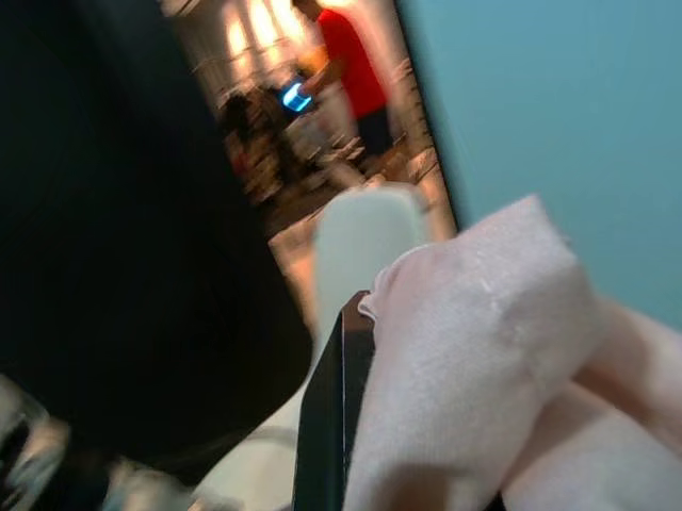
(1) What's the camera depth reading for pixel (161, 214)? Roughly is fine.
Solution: Close to 87 centimeters.
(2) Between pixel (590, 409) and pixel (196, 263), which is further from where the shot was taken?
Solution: My answer is pixel (196, 263).
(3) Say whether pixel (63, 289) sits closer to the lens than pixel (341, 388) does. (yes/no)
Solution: No
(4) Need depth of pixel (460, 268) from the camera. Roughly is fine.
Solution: 6 centimeters.
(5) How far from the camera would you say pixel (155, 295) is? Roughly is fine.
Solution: It's 87 centimeters away.
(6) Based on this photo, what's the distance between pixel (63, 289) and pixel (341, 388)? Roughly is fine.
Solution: It comes to 92 centimeters.
